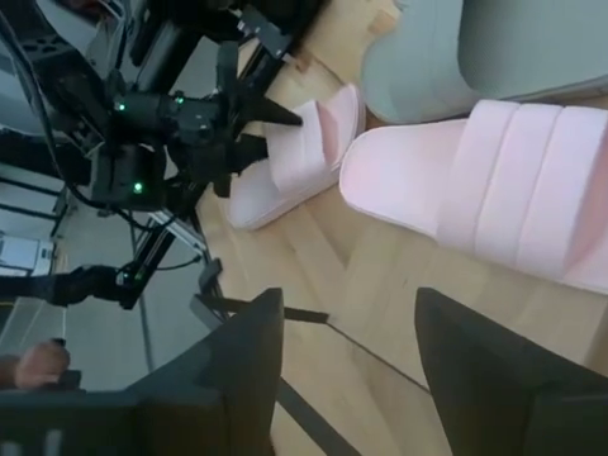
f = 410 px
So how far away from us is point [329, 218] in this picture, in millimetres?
Somewhere near 476 millimetres.
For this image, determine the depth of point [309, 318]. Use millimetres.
Around 381 millimetres.
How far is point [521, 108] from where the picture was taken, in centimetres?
Close to 23.3 centimetres.
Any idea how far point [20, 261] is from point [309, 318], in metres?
Best guess: 6.293 metres.
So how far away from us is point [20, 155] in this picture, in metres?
It's about 0.583 metres away.
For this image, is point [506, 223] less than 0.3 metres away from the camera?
Yes
